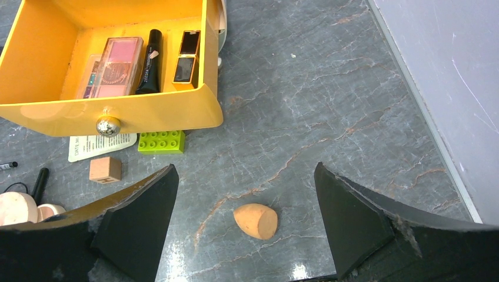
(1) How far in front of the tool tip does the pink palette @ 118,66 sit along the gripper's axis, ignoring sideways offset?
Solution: Roughly 7.1 in ahead of the tips.
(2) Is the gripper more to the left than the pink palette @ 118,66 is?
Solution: no
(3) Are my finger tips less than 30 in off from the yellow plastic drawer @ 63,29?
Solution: yes
